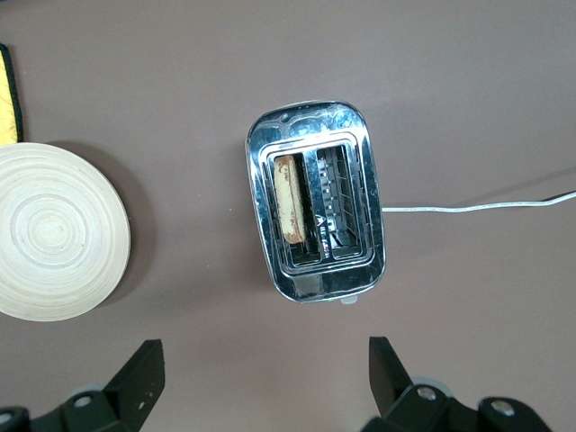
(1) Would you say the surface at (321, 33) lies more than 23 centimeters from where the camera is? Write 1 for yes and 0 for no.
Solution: 1
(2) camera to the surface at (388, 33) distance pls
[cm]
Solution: 56.7
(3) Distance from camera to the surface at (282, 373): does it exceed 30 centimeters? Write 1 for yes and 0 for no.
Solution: 1
